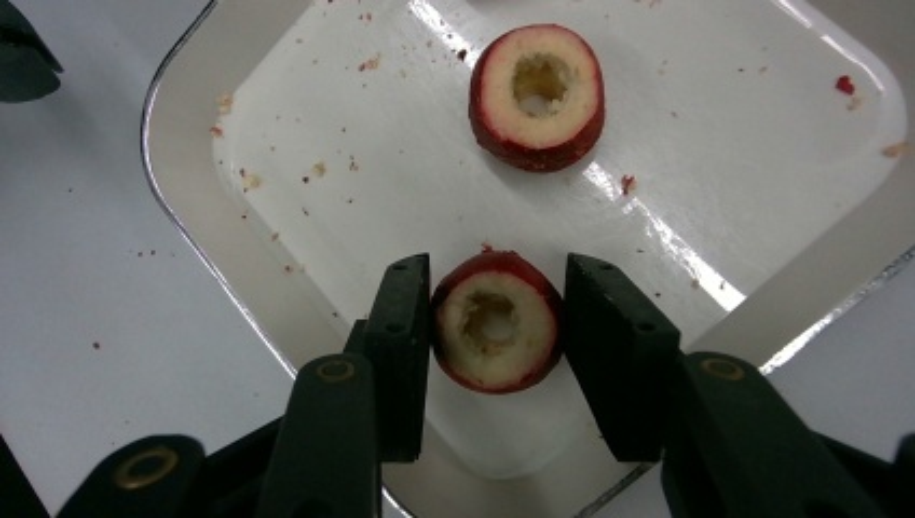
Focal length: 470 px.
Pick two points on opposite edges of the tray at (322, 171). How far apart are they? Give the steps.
Actual size ≈ 17.1 cm
Edge pixels: (154, 186), (885, 186)
Size in pixels = 885 - 154 = 731 px
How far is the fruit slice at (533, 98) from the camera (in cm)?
9.6
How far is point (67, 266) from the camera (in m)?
0.153
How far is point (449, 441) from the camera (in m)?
0.119
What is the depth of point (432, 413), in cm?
12.0
